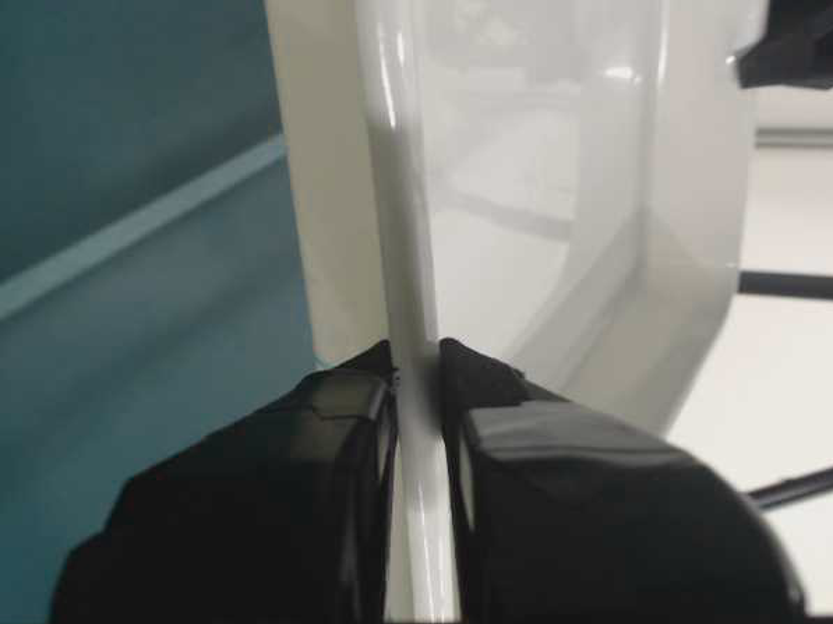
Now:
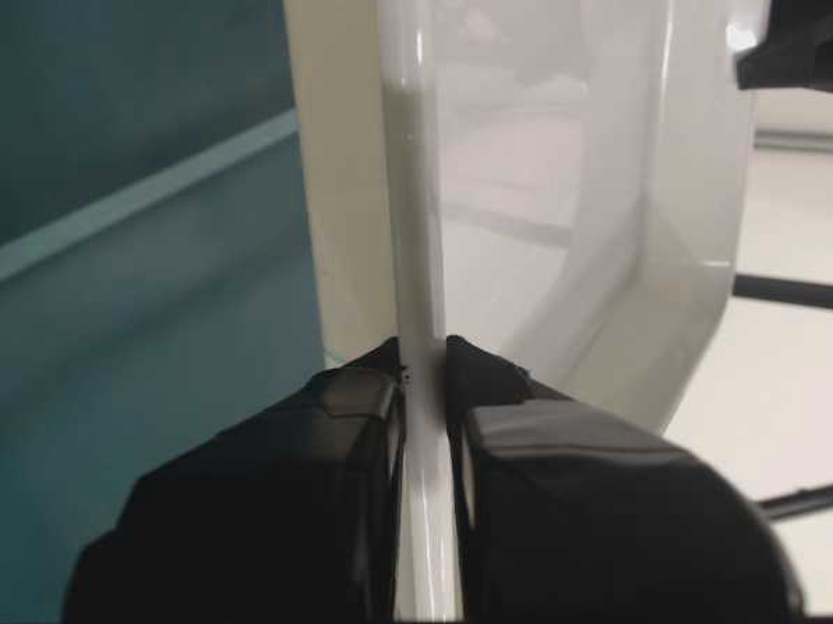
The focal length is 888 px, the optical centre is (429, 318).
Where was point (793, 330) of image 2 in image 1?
[774, 325]
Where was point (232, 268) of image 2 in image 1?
[241, 287]
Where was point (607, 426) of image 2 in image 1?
on the gripper
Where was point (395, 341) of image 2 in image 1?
moved
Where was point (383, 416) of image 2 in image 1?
on the gripper
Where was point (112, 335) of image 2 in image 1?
[129, 360]
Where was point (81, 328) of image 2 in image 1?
[99, 354]
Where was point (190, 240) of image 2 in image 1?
[199, 261]
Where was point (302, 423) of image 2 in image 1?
on the gripper
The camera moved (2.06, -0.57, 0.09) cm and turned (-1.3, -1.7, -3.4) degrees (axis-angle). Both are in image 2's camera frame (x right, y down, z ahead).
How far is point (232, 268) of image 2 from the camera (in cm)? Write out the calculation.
Match in image 1: (241, 287)
Lens distortion: small
Corrected for the turn = (241, 287) rotated by (1.3, 1.7, 3.4) degrees = (271, 257)
Shift in x = 271 - 232 = 39 px
Pixels from centre = 271 - 429 = -158 px
Depth = (focal length * move right - pixels from centre * move ahead) / shift = (888 * 2.06 - (-158) * 0.09) / 39 = (1829.28 - (-14.22)) / 39 = 1843.5 / 39 = 47.3 cm
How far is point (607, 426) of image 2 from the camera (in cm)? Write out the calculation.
Match in image 1: it moves with the camera, so can't triangulate
Depth by eye ~ 10.9 cm
